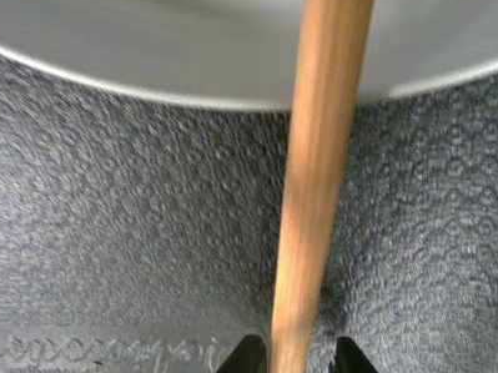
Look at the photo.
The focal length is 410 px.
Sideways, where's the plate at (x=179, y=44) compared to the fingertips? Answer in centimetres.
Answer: Left by 1.9 centimeters.
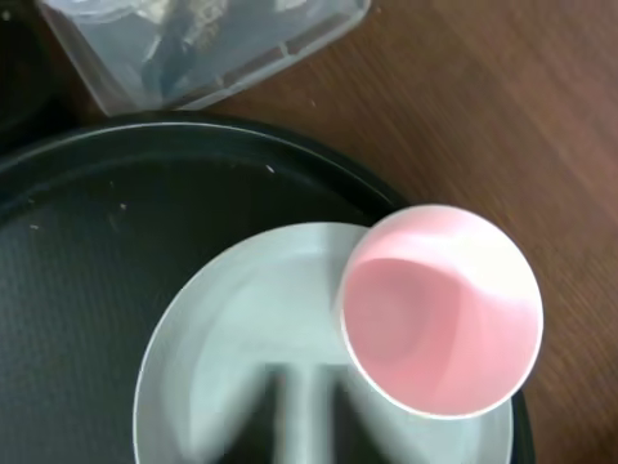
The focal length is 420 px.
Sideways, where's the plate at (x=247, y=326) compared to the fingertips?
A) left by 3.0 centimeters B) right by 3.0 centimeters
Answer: A
